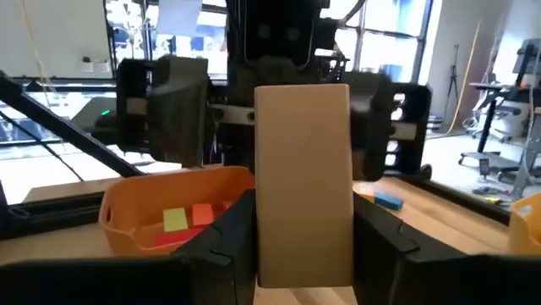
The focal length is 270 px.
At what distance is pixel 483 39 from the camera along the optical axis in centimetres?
380.2

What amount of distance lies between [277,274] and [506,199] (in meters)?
3.185

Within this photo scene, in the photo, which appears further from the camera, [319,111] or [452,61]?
[452,61]

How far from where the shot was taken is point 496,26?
12.237 feet

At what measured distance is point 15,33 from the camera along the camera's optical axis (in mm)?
2080

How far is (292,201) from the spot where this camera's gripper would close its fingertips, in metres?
0.027

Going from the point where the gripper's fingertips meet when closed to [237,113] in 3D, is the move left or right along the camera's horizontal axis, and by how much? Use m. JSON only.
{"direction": "left", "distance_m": 0.032}

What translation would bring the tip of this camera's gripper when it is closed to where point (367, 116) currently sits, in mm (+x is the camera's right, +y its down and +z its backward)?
(35, -37, -29)

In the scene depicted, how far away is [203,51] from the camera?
2.896m

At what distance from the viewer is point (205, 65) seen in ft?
0.458

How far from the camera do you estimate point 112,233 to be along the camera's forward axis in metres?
0.274

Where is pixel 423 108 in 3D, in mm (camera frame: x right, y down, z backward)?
(81, -25, -152)

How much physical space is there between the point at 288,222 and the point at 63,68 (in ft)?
9.592

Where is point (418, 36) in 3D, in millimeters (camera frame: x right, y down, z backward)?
(2095, -1731, -4058)

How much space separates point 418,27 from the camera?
4.039 metres

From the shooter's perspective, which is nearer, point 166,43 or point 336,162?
point 336,162

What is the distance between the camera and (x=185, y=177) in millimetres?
416

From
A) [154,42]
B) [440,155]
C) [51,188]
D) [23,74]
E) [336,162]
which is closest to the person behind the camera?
[336,162]

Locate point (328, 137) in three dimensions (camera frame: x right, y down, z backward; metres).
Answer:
(0.016, -0.005, -0.084)

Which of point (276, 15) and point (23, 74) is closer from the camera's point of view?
point (276, 15)

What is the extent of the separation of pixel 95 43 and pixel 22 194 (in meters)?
2.423

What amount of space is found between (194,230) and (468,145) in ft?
15.331

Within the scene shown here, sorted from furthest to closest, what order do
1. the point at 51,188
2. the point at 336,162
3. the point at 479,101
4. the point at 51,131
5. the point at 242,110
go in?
the point at 479,101
the point at 51,188
the point at 51,131
the point at 242,110
the point at 336,162

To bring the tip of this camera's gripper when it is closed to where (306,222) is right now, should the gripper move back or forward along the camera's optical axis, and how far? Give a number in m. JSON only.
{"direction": "back", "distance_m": 0.026}

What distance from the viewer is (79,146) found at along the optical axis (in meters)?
0.386

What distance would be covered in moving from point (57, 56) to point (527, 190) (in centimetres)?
434.7

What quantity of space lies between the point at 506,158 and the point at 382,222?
163.89 inches
